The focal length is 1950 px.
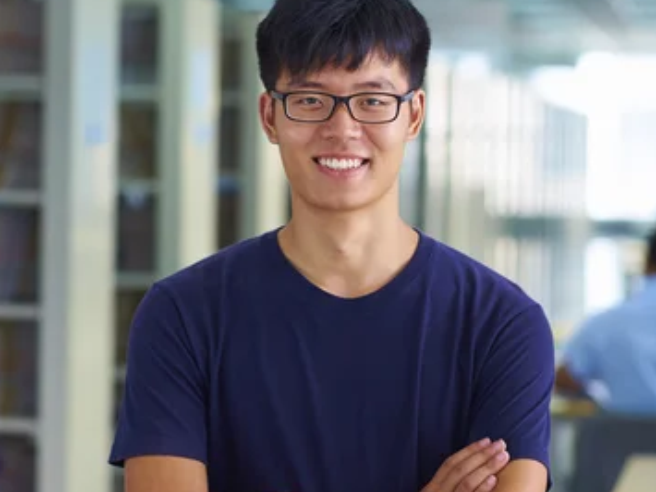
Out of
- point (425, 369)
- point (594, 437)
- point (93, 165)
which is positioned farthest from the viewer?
point (93, 165)

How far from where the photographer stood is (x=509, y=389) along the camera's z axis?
2.01 m

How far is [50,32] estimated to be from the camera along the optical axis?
6.14 meters

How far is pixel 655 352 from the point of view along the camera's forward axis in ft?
19.4

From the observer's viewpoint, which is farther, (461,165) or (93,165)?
(461,165)

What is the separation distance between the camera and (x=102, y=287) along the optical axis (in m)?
6.46

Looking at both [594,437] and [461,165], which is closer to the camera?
[594,437]

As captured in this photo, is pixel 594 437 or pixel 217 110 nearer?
pixel 594 437

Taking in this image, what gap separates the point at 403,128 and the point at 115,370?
5.55 metres

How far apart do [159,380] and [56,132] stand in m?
4.25

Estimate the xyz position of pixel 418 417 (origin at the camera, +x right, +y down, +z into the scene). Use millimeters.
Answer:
(93, 175, 1993)

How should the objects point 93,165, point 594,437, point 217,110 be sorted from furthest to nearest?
1. point 217,110
2. point 93,165
3. point 594,437

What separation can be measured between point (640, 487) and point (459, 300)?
242 centimetres

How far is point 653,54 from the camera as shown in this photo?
26.5 metres

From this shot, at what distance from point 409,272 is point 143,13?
5.61 meters

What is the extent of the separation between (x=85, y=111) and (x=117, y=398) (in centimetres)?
180

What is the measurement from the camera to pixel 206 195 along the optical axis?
773 centimetres

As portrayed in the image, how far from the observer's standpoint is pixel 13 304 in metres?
6.27

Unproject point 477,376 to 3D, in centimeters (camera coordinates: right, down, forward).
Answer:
(15, 13, 201)

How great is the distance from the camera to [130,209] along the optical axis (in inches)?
299

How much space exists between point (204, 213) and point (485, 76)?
2500 mm

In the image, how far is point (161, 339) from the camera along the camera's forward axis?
203 centimetres

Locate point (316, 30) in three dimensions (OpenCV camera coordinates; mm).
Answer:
(-11, -219, 1980)
